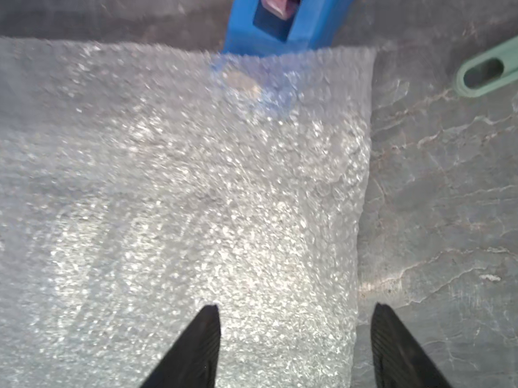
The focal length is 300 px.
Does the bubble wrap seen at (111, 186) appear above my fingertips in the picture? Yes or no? Yes.
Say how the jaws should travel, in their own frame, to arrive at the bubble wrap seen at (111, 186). 14.5 centimetres to the left, 3.7 centimetres down, 13.7 centimetres forward.
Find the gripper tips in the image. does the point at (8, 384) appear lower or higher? Lower.
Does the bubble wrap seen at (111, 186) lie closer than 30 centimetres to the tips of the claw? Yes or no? Yes.
